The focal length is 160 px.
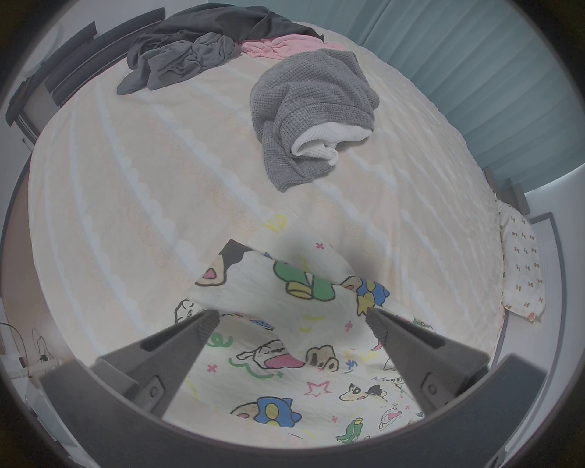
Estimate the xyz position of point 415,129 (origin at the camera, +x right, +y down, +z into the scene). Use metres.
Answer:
(0.322, -0.272, 0.294)

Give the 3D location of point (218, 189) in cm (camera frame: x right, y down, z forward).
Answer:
(-7.3, -4.4, 14.5)

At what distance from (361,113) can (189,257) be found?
10.01 inches

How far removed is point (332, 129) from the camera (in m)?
0.148

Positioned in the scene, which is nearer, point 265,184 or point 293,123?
point 293,123

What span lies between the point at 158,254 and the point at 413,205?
1.075 feet

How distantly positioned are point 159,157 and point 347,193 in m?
0.222

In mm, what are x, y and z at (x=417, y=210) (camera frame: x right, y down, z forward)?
(198, -38, 206)

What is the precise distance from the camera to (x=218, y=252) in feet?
0.433

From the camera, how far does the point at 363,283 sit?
127 millimetres

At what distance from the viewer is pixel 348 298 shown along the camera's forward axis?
0.114 m

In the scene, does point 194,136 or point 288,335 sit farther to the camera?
point 194,136

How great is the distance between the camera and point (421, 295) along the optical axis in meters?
0.171

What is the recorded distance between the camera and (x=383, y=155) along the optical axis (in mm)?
204

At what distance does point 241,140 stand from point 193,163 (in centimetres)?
6.1

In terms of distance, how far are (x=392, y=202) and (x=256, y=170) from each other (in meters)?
0.173

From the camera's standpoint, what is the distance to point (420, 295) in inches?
6.72

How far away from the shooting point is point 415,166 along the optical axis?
0.239m

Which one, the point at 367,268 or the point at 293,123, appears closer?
the point at 293,123

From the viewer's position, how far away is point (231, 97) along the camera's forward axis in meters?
0.177

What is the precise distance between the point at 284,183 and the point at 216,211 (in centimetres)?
7.2
